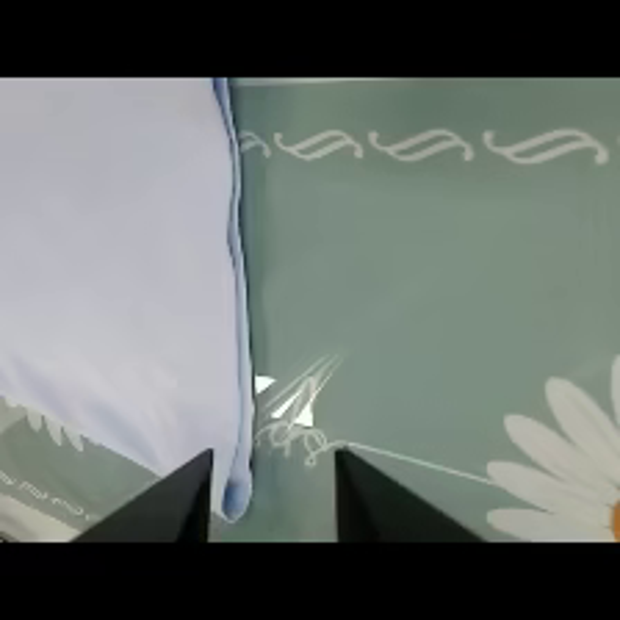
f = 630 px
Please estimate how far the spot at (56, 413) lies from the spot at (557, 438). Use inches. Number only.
11.5

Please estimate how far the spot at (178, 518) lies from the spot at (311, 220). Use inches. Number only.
5.0

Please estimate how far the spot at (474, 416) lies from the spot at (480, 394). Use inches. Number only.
0.4

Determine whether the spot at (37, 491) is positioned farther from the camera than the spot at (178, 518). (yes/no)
Yes.

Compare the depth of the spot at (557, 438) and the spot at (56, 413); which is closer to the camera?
spot at (557, 438)

